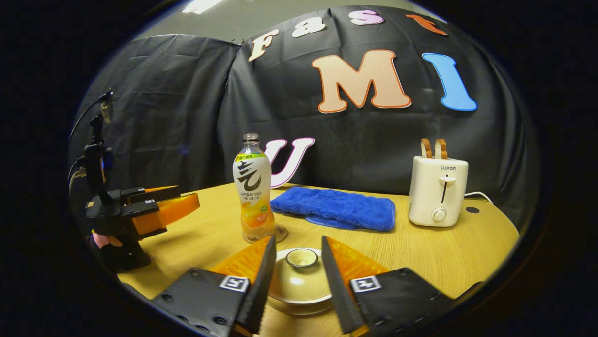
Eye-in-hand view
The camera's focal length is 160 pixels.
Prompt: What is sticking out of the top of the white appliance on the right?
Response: Two slices that look like bread are sticking out of the top of the toaster.

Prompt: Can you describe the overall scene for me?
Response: A wooden table holds several household items in front of a black curtain decorated with large colourful letters. Black and orange gripper jaws reach in from the bottom of the view, and another robot gripper is at the left.

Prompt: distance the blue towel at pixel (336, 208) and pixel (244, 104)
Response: 913 mm

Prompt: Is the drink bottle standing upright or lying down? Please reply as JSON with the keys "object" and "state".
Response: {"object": "drink bottle", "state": "upright"}

